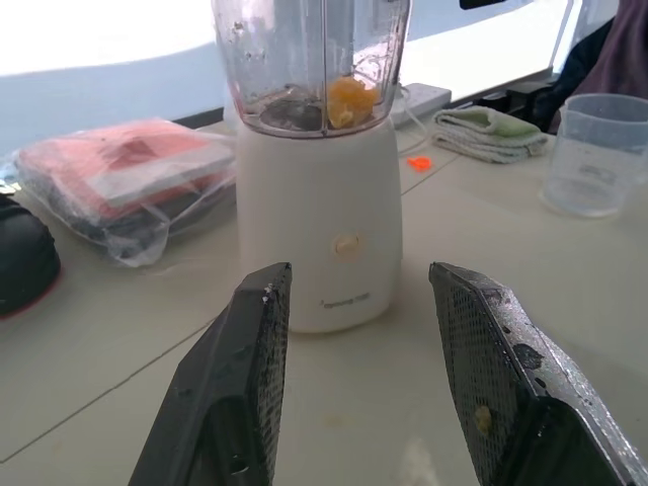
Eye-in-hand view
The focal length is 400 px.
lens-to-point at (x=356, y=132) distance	0.25 m
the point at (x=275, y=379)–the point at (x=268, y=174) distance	0.19 m
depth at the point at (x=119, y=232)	0.37 m
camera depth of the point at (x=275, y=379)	0.08 m
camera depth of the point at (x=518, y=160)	0.56 m
